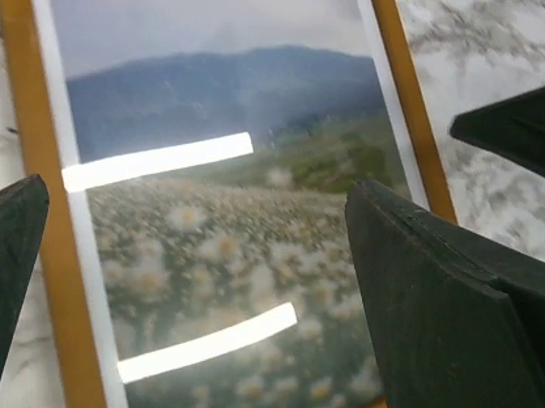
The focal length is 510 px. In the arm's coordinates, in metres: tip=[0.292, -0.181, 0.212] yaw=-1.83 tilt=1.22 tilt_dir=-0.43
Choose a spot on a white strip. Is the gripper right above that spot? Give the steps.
White strip: pixel (224, 341)
Spot straight below the gripper: (82, 244)
Error right in the image ~ 0.095 m
Error up in the image ~ -0.060 m
Image right, in the arm's axes = (cos(yaw), sin(yaw)) = (cos(-1.83), sin(-1.83)) = (-0.256, -0.967)
Image up, in the arm's axes = (-sin(yaw), cos(yaw)) = (0.967, -0.256)
Move = error right * image right + error up * image up = 0.095 * (-0.256, -0.967) + (-0.060) * (0.967, -0.256) = (-0.082, -0.077) m
Target = tip + move = (0.292, -0.181) + (-0.082, -0.077) = (0.210, -0.258) m
Length of the move = sqrt((-0.082)**2 + (-0.077)**2) = 0.112 m
Lined up (within 0.02 m)? 0.112 >= 0.02, so no
